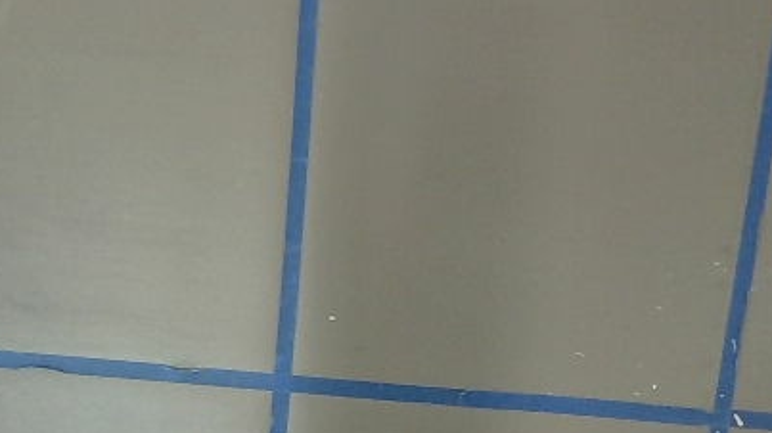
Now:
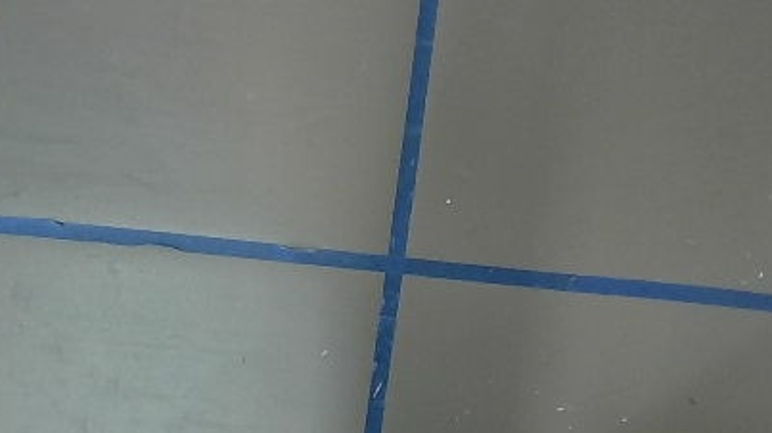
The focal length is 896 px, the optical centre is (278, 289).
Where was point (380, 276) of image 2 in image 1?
[267, 395]
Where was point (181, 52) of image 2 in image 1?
[56, 175]
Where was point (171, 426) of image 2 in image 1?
out of view
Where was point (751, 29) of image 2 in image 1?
[632, 140]
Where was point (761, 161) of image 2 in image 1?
[649, 272]
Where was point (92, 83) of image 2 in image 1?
out of view
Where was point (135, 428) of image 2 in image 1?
out of view
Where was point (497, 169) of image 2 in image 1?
[381, 285]
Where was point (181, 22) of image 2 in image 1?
[55, 145]
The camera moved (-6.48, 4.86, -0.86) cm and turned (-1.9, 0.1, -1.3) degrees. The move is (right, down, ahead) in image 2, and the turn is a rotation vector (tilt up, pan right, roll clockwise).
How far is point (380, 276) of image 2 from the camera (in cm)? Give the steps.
Match in image 1: (267, 395)
Lens distortion: small
With the camera's turn undone = (267, 395) rotated by (1.9, -0.1, 1.3) degrees = (263, 365)
Parallax in x = 263 − 380 = -117 px
Pixels from centre = 263 − 278 = -15 px
Depth = (focal length × move right − pixels from centre × move ahead) / parallax = (896 × (-6.48) − (-15) × (-0.86)) / (-117) = (-5806.08 − 12.9) / (-117) = -5818.98 / (-117) = 49.7 cm
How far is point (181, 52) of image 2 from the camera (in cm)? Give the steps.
Match in image 1: (56, 175)
Lens distortion: small
With the camera's turn undone = (56, 175) rotated by (1.9, -0.1, 1.3) degrees = (56, 140)
Parallax in x = 56 − 181 = -125 px
Pixels from centre = 56 − 278 = -222 px
Depth = (focal length × move right − pixels from centre × move ahead) / parallax = (896 × (-6.48) − (-222) × (-0.86)) / (-125) = (-5806.08 − 190.92) / (-125) = -5997 / (-125) = 48.0 cm
